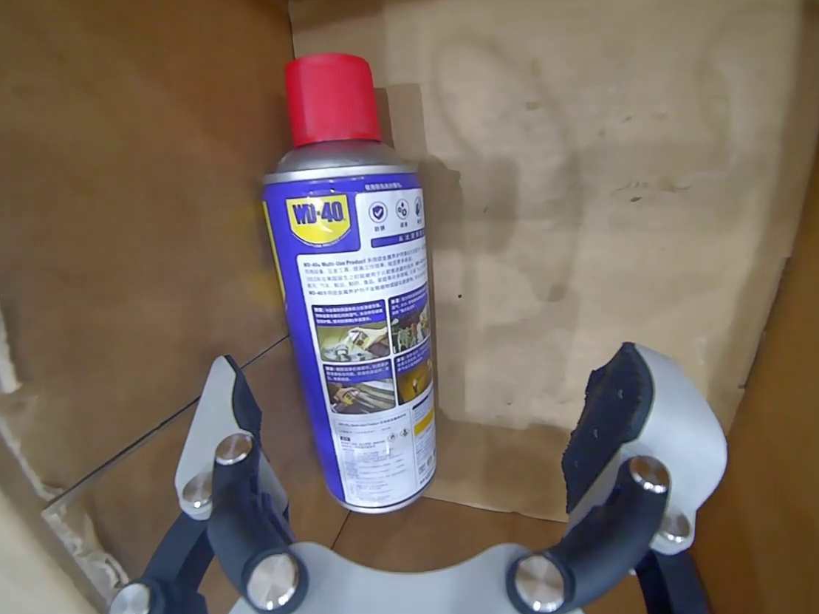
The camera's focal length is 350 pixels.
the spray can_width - 5.9cm.
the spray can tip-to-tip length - 19.2cm.
